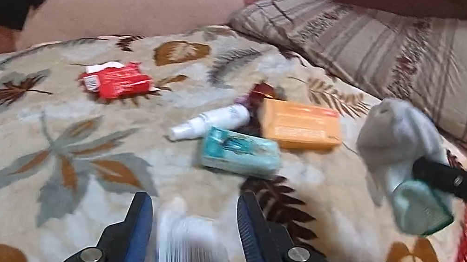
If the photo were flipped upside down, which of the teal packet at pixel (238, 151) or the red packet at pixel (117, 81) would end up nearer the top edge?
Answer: the teal packet
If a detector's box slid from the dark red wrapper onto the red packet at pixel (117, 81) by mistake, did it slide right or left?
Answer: left
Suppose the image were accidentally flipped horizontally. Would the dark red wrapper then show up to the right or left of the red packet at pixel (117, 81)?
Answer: left
